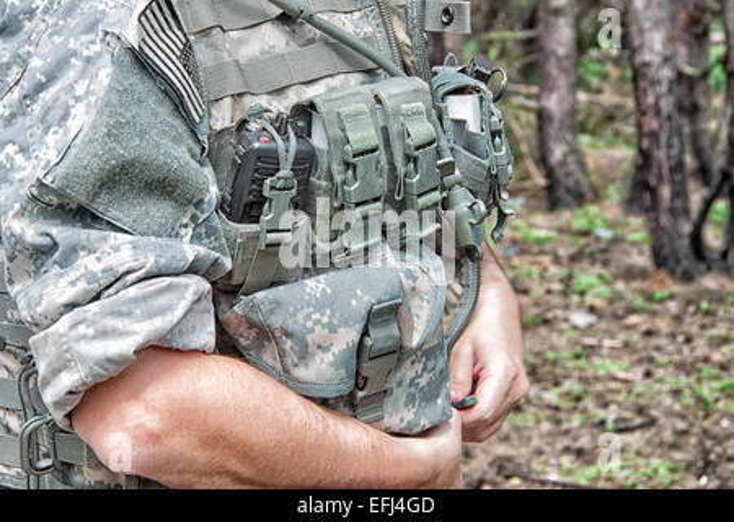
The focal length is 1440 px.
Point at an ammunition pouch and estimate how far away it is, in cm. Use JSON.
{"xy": [477, 134], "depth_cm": 113.2}
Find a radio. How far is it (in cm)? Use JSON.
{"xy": [260, 170], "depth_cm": 94.6}
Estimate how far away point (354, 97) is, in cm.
100.1
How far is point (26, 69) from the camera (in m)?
0.874
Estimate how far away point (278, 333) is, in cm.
96.5
